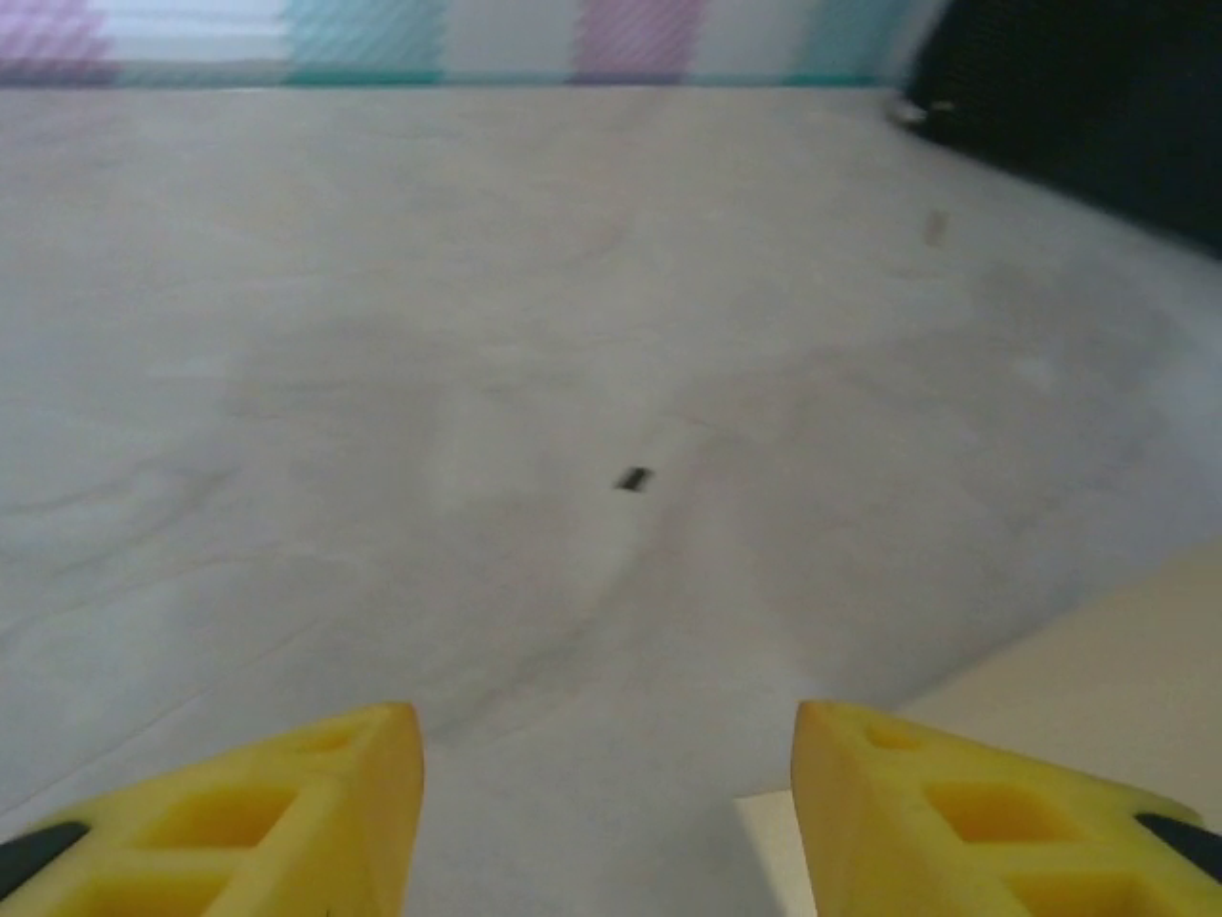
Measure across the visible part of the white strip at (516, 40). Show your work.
Actual size ≈ 8.2 cm
Edge pixels: (445, 40), (573, 40)
Size in the image = 573 - 445 = 128 px
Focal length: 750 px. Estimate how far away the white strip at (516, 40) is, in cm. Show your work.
Depth = focal length * actual size / size in the image = 750 * 8.2 / 128 = 48.0 cm
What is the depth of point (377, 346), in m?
0.318
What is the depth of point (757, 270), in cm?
40.4
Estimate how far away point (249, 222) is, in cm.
34.2
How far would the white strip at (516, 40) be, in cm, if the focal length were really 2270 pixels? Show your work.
Depth = focal length * actual size / size in the image = 2270 * 8.2 / 128 = 145.4 cm
